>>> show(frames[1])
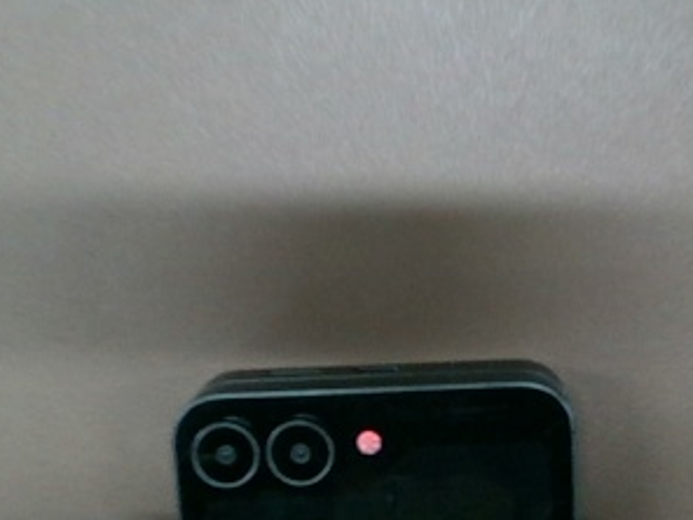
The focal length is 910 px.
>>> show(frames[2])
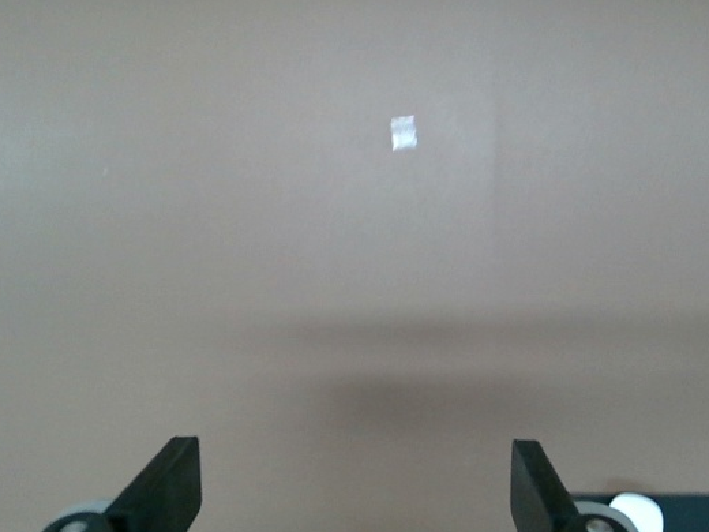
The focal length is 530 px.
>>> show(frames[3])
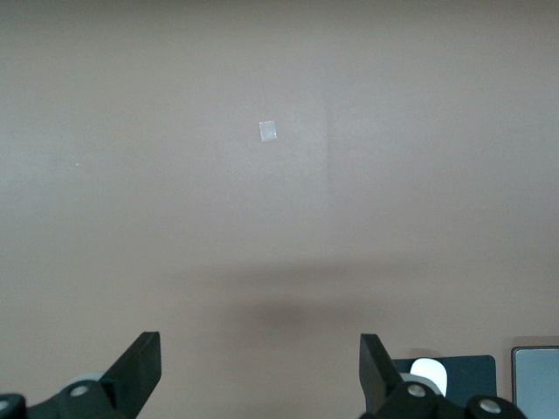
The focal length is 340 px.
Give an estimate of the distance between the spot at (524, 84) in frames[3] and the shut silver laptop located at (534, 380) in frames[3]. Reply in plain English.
45.4 cm
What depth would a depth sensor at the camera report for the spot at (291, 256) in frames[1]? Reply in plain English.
Looks like 16.8 cm.
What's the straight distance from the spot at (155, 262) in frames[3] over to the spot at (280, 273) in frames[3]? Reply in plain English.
That's roughly 21.1 cm.
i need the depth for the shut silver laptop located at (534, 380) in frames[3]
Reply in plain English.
Depth: 52.3 cm.
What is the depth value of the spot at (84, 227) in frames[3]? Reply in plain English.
About 56.8 cm.
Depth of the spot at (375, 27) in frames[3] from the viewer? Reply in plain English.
Estimated at 50.8 cm.
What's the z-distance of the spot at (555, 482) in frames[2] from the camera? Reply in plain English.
I'd say 12.2 cm.
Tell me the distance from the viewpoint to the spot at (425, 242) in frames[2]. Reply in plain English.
Approximately 54.0 cm.
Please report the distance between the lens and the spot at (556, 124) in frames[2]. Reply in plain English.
Approximately 50.7 cm.
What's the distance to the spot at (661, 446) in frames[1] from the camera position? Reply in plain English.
Roughly 16.7 cm.
